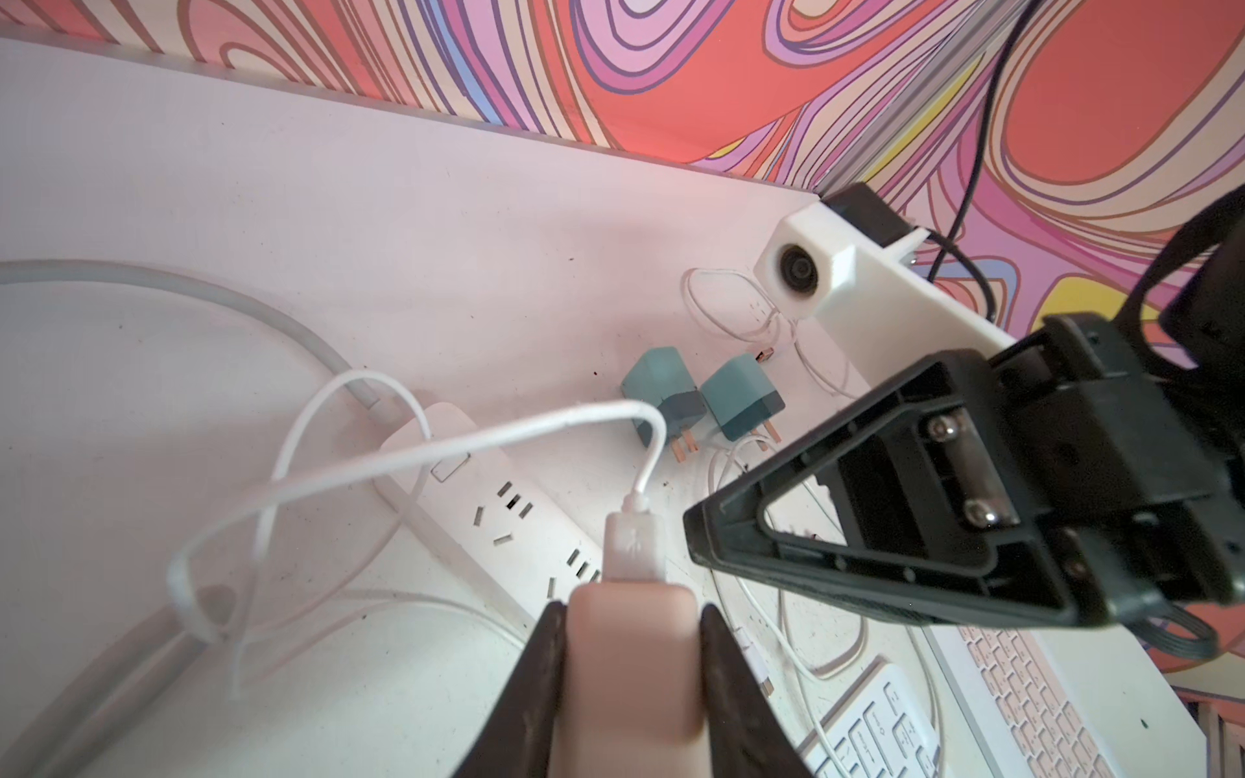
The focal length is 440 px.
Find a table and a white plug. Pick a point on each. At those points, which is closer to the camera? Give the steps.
Table: pixel (336, 201), depth ≈ 25.0 cm
White plug: pixel (629, 546), depth ≈ 9.2 cm
Compare the depths: 9.2 < 25.0
Closer to the camera: white plug
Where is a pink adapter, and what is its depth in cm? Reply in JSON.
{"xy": [629, 681], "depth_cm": 7.8}
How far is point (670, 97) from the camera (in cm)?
45.1
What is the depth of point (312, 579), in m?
0.164
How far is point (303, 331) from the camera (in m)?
0.204
